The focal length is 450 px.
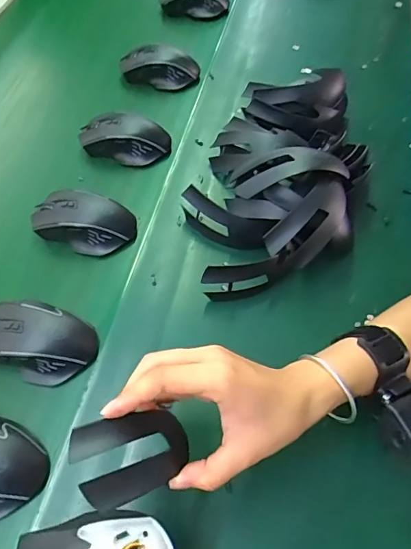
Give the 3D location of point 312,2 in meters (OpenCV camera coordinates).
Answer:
(0.196, -0.496, 0.806)

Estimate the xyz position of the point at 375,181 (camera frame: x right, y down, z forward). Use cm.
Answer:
(20.4, -11.2, 53.9)

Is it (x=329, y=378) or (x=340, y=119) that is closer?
(x=329, y=378)

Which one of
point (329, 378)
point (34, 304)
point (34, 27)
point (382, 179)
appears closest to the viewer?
point (329, 378)

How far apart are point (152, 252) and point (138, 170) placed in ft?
0.47

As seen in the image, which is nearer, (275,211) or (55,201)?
(275,211)

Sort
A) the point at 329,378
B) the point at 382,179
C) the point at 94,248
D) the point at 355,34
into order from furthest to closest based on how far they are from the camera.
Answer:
the point at 355,34 → the point at 382,179 → the point at 94,248 → the point at 329,378

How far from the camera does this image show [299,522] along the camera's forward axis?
367mm

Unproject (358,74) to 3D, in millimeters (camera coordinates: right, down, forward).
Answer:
(237, -311, 692)

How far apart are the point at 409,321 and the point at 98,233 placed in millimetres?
320

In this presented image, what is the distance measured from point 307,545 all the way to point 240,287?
221 mm

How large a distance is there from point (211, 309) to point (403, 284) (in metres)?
0.20

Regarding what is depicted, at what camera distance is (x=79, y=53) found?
1094 millimetres

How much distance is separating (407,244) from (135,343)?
1.022 ft

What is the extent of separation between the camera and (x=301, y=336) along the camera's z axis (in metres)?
0.46

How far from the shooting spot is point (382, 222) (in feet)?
1.69

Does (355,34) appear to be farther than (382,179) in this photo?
Yes

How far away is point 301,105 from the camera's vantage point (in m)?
0.55

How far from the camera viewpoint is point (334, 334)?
46.4 centimetres

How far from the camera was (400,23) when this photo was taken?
0.73m

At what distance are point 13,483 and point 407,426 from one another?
12.09 inches

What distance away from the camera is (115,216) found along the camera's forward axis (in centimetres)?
49.3

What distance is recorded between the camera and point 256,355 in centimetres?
46.3
